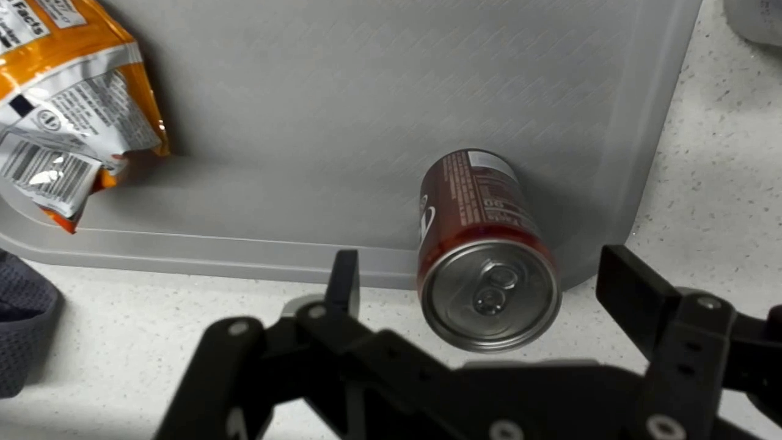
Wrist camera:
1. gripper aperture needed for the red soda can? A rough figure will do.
5 centimetres
